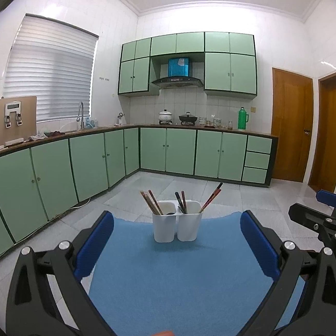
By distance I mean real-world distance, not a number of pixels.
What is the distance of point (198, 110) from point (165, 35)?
1.47 m

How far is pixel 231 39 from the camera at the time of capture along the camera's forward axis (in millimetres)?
1642

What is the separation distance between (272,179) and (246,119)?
4.062 feet

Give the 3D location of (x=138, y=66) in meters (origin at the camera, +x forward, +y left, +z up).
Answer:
(2.281, 0.519, 1.731)

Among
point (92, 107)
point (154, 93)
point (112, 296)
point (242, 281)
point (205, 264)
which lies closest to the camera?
point (112, 296)

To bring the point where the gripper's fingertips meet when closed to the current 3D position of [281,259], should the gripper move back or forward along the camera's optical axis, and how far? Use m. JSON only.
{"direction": "back", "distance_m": 0.070}

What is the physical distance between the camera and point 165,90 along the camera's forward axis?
270.0cm

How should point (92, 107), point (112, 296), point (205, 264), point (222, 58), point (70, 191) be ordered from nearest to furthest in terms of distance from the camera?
point (112, 296)
point (205, 264)
point (70, 191)
point (222, 58)
point (92, 107)

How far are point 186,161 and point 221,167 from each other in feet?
1.69

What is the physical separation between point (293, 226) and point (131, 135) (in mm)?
2393

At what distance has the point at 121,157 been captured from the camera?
212.3cm

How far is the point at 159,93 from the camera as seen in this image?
275.3 cm

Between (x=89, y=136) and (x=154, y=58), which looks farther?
(x=154, y=58)

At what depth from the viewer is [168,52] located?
205.0 centimetres

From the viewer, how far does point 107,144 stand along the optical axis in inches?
70.76

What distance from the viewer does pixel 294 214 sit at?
0.10 meters

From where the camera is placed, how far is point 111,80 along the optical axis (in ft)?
7.61

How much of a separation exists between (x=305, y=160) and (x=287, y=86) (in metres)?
1.37

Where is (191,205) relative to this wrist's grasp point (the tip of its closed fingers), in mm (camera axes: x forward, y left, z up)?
(357, -65, -80)

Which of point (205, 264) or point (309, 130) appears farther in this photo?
point (309, 130)

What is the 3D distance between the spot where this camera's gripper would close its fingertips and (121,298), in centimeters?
31.5

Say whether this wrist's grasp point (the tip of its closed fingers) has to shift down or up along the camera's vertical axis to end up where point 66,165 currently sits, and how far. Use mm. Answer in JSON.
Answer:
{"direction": "up", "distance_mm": 66}

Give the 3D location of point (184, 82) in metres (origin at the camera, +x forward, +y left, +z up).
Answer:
(2.164, -0.234, 1.298)

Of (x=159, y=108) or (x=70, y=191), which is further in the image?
(x=159, y=108)

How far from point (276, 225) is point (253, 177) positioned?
0.97 m

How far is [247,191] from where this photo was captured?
1940mm

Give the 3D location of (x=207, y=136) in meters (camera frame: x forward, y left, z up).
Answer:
(2.150, -0.548, 0.452)
